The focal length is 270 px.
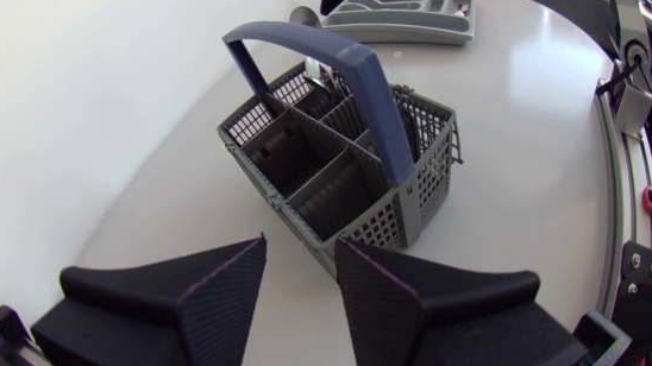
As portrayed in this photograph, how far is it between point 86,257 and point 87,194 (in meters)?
0.166

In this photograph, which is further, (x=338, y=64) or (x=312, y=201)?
(x=312, y=201)

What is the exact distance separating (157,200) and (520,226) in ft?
1.968

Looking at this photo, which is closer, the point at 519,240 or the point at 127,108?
the point at 519,240

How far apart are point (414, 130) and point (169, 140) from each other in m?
0.611

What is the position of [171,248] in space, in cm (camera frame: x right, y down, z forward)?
(-24.7, 11.1, 37.8)

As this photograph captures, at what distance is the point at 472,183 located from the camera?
278mm

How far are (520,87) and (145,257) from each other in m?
0.690

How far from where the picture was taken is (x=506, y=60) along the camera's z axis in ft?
1.208

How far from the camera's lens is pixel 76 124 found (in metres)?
0.417

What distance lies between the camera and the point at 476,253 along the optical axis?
23.5 cm

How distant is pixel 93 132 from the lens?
46.0 centimetres

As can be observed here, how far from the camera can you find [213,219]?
15.15 inches

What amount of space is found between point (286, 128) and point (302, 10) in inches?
5.39

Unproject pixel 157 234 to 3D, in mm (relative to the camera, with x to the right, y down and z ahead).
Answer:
(-299, 97, 410)

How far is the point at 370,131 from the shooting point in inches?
5.88

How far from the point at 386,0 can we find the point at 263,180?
0.707 m

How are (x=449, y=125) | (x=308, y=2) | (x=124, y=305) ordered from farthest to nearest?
(x=308, y=2)
(x=449, y=125)
(x=124, y=305)

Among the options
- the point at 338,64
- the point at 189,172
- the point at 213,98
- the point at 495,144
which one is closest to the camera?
the point at 338,64

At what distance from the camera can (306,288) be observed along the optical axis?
27.7 cm

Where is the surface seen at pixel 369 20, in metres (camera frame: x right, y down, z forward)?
(0.110, -0.377, 0.544)

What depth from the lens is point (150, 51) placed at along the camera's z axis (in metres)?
0.518
